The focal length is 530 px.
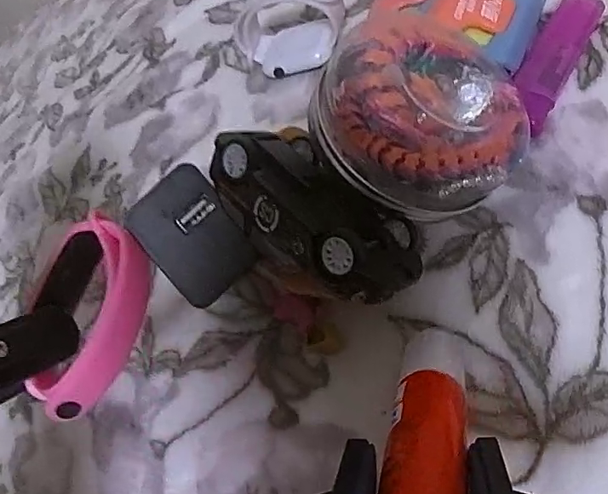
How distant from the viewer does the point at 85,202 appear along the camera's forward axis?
0.31 metres

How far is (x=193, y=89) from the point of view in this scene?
0.30 metres

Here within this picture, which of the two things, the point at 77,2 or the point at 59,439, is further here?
the point at 77,2

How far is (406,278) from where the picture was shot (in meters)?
0.14

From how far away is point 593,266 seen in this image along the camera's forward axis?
0.15 m

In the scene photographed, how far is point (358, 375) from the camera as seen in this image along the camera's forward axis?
6.69 inches

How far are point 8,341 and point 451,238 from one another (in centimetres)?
14.7

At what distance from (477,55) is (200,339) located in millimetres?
151

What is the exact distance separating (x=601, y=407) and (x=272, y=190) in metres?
0.11

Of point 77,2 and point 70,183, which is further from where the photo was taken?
point 77,2

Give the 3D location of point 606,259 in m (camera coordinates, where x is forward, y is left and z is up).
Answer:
(0.144, -0.094, -0.002)

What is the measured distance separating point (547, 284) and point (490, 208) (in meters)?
0.04

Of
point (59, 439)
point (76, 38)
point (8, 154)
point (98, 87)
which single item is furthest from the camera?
point (76, 38)

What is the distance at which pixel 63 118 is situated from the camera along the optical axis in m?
0.40

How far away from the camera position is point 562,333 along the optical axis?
0.14 meters

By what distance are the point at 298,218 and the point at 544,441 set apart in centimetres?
9.4

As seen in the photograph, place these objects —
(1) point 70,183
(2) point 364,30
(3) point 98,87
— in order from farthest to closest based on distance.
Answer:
(3) point 98,87, (1) point 70,183, (2) point 364,30

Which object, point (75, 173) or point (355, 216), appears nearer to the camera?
point (355, 216)

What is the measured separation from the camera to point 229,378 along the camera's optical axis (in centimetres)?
19.6

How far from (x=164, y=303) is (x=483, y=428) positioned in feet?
0.49

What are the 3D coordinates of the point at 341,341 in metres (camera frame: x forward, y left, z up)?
(0.178, -0.013, -0.032)

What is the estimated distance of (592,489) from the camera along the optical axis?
0.12 metres

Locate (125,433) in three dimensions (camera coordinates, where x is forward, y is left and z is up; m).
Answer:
(0.212, 0.082, -0.078)
